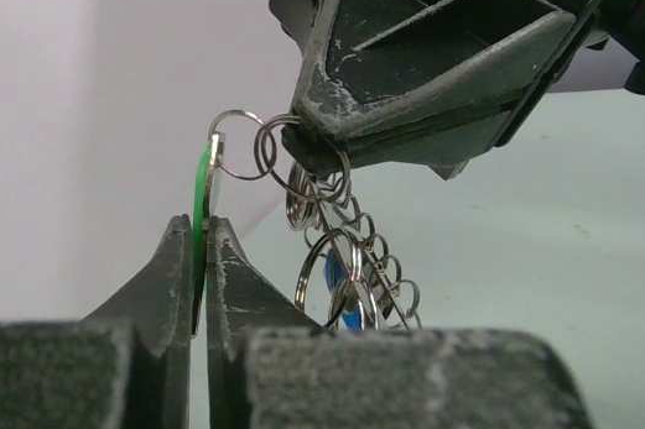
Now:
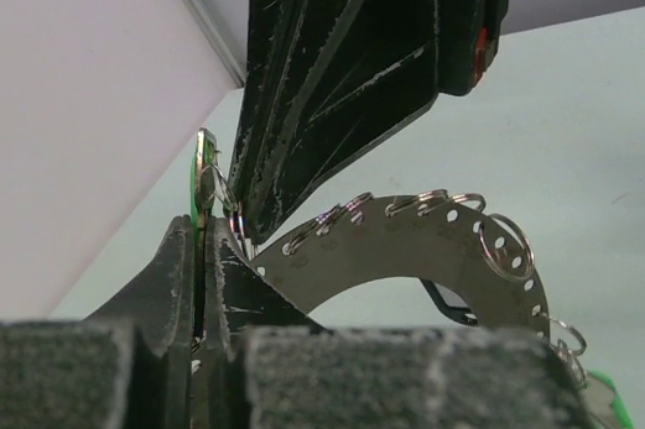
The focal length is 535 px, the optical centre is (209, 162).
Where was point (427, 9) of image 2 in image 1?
moved
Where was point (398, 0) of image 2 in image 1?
moved
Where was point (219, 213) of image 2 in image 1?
moved
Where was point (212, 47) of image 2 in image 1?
hidden
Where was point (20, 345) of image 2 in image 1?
on the gripper
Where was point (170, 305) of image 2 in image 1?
on the gripper
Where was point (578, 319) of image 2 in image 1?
out of view
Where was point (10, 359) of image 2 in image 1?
on the gripper
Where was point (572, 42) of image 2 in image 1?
out of view
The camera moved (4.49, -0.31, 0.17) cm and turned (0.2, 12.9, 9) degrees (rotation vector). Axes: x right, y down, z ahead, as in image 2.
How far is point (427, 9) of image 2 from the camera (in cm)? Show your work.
Match in image 1: it moved, so can't triangulate
Depth by eye ≈ 15.0 cm
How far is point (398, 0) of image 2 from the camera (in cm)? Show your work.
Match in image 1: it moved, so can't triangulate
Depth by eye ≈ 15.3 cm
